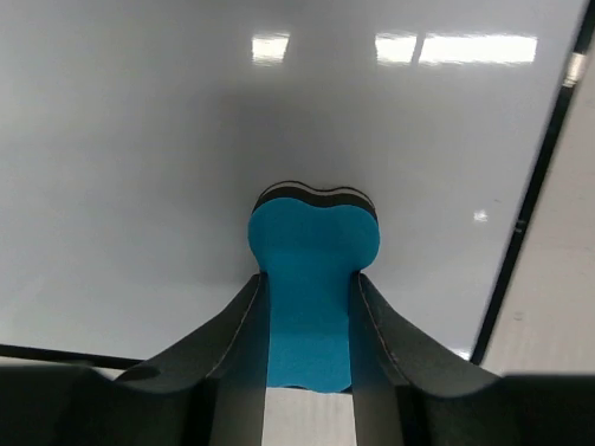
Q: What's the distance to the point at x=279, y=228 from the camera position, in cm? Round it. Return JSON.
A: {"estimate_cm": 14}
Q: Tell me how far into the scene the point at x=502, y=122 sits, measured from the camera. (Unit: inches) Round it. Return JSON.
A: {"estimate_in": 6}
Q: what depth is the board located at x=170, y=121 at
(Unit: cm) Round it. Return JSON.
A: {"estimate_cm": 14}
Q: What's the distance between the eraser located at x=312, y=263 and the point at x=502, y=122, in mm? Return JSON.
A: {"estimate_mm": 73}
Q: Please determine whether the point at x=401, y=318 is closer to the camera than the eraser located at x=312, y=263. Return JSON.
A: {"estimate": true}
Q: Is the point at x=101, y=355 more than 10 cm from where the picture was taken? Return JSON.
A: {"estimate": true}
